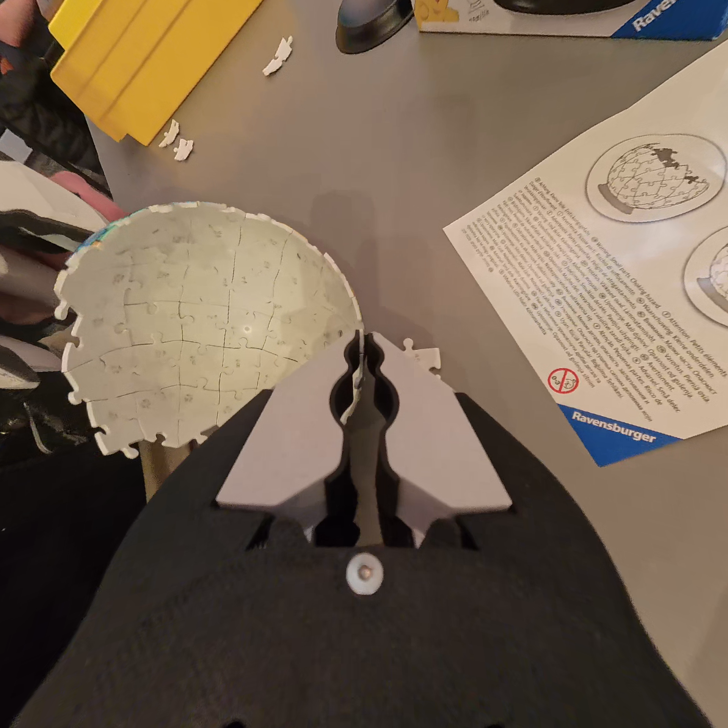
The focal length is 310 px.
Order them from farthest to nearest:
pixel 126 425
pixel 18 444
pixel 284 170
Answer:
1. pixel 284 170
2. pixel 18 444
3. pixel 126 425

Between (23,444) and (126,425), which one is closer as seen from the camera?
(126,425)

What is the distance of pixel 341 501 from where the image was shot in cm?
17.3

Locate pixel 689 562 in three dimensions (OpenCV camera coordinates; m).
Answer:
(0.117, 0.071, 0.110)

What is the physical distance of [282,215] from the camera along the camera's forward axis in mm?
261

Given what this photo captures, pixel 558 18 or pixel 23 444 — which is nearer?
pixel 558 18

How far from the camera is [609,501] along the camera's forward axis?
4.87 inches

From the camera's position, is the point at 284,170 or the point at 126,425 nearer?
the point at 126,425

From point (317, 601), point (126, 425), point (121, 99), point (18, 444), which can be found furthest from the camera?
point (121, 99)

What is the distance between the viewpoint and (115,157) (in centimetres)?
47.7

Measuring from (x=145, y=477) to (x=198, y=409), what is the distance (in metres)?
0.164

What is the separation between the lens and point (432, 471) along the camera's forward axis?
7.1 centimetres

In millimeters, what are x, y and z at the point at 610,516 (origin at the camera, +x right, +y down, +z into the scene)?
(99, 61, 122)

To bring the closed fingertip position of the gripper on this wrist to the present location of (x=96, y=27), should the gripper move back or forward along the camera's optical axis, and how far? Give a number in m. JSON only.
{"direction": "forward", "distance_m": 0.175}

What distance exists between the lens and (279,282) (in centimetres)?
16.1

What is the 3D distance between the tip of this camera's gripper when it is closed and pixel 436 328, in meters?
0.047

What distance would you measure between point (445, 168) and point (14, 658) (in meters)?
0.393

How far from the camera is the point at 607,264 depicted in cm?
14.4

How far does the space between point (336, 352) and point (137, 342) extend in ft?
0.349

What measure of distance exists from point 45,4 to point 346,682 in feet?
6.969

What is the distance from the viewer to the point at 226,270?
15.7 cm

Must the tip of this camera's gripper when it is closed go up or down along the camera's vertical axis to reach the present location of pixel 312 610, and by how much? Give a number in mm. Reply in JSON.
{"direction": "down", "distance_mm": 51}

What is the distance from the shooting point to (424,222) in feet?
0.645

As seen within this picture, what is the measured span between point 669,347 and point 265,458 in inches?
6.38

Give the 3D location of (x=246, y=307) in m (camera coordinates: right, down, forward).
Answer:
(-0.065, -0.031, 0.169)

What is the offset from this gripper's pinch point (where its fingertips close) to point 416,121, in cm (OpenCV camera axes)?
(3.7, -16.0, 6.8)

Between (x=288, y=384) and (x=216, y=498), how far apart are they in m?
0.040
